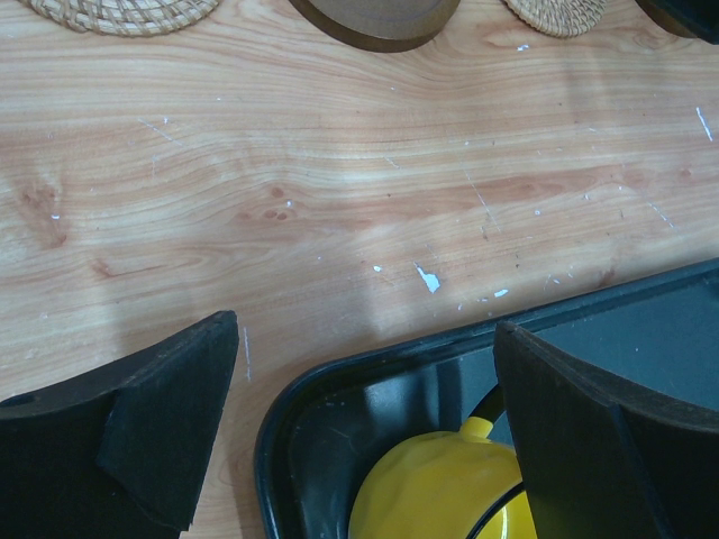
the depth at the wooden worktop at (x=337, y=170)? 21.2cm
How far is the black rectangular tray at (x=325, y=399) away from the wooden worktop at (x=337, y=170)? 10.7cm
The black rectangular tray at (x=325, y=399) closer than the yellow cup at (x=438, y=494)? no
Tell me how far into the scene the spot at (x=209, y=127) sits, measured from the camera. 19.5cm
How far away from the viewer does the spot at (x=669, y=502) sit? 6.3cm
What distance separates the spot at (x=431, y=506) from the camera? 13.5cm
If you stretched a string from the yellow cup at (x=438, y=494) straight to the spot at (x=669, y=502), how long would it be? 8.5cm
